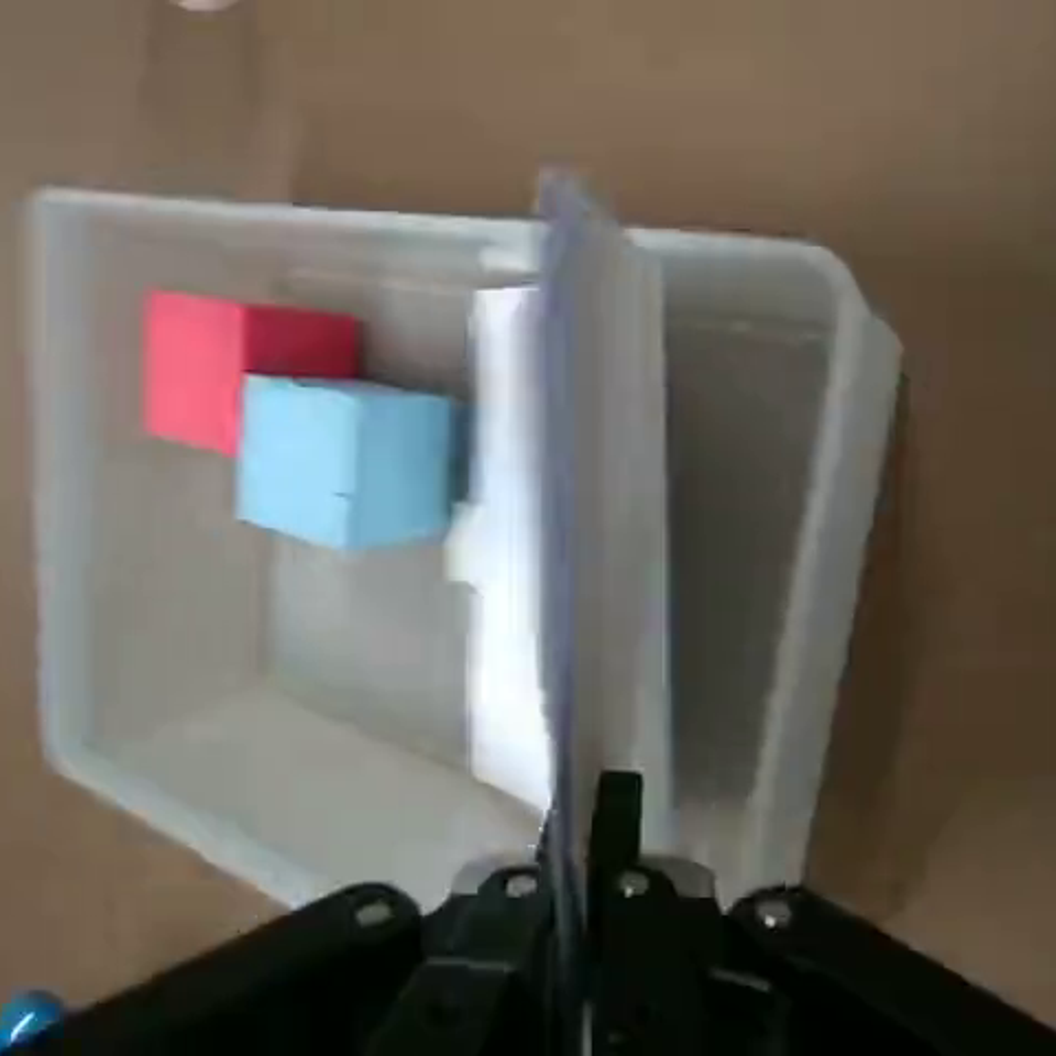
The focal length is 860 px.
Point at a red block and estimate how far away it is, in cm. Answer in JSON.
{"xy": [207, 342], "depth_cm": 34.6}
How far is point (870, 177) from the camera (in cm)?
27.8
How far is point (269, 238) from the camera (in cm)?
32.6
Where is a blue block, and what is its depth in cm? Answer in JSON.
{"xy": [344, 460], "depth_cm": 32.2}
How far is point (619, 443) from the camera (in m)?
0.136
